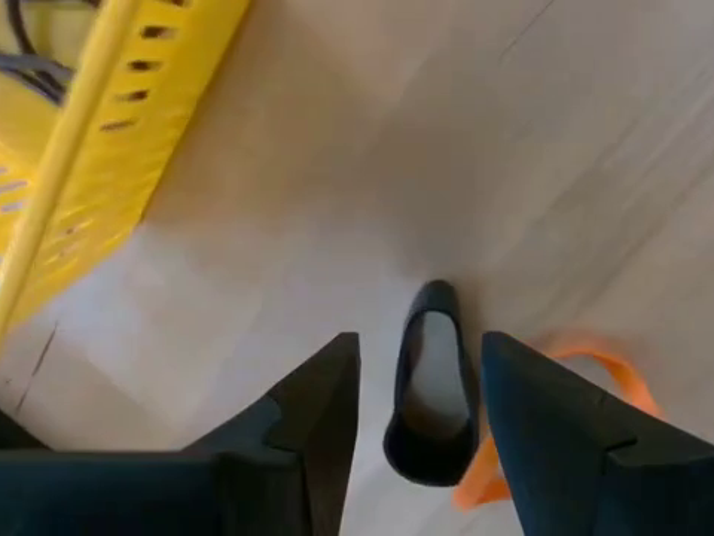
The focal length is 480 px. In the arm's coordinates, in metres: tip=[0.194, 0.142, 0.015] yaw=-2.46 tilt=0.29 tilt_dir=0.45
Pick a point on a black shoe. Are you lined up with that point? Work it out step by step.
Black shoe: at (430, 444)
Spot straight below the gripper: (434, 338)
Gap right in the image ≈ 0.001 m
Gap up in the image ≈ -0.028 m
Image right, in the arm's axes = (cos(yaw), sin(yaw)) = (cos(-2.46), sin(-2.46)) = (-0.777, -0.630)
Image up, in the arm's axes = (-sin(yaw), cos(yaw)) = (0.630, -0.777)
Move = gap right · image right + gap up · image up = 0.001 · (-0.777, -0.630) + (-0.028) · (0.630, -0.777) = (-0.018, 0.021) m
New position = tip + move = (0.194, 0.142) + (-0.018, 0.021) = (0.176, 0.163) m
Length of the move = √((-0.018)² + 0.021²) = 0.028 m
Lined up (within 0.02 m)? 0.028 ≥ 0.02, so no
